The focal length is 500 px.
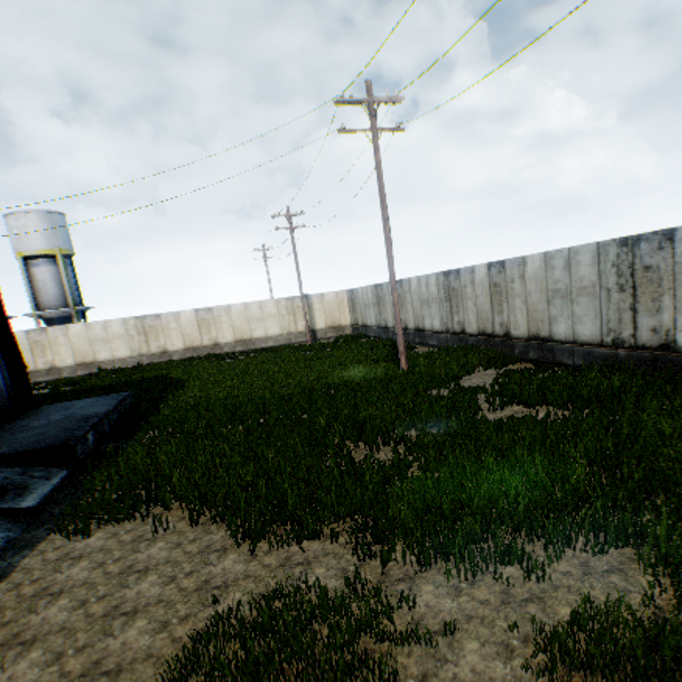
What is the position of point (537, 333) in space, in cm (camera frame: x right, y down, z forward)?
(687, -20, 1683)

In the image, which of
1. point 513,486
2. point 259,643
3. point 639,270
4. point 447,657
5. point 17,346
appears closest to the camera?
point 447,657

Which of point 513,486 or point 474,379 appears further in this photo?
point 474,379

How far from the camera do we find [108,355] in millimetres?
38190

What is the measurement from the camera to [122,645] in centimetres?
506

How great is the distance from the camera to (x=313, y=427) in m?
11.8

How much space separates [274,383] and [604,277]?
40.3 feet

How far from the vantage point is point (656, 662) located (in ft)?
11.0

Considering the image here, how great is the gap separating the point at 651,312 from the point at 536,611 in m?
10.3

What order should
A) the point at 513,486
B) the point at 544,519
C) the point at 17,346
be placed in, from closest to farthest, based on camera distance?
the point at 544,519 → the point at 513,486 → the point at 17,346

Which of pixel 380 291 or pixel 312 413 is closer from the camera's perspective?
pixel 312 413

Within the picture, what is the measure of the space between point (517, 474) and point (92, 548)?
648cm

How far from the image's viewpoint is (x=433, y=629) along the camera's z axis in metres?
4.40

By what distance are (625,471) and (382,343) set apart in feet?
72.6

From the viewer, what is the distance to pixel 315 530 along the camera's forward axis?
21.7 ft

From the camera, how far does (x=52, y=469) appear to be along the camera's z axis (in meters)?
11.7

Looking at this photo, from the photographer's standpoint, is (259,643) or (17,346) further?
(17,346)

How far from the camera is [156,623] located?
17.5 feet

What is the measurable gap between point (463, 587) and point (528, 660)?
1.21 metres

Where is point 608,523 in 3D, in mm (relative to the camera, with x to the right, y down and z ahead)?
(3194, 2189, 5467)

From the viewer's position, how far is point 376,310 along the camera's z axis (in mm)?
34770

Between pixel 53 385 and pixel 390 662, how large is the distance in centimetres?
3300

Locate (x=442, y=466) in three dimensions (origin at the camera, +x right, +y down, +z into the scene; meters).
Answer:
(1.65, 2.03, 7.71)
